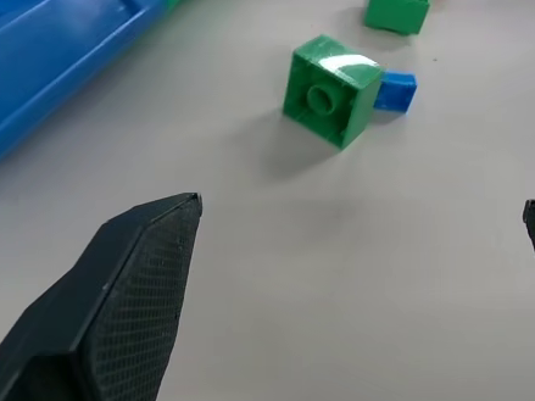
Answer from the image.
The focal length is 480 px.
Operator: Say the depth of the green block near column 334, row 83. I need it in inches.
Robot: ~7.5 inches
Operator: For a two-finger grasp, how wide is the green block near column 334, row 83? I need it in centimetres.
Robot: ~3.7 centimetres
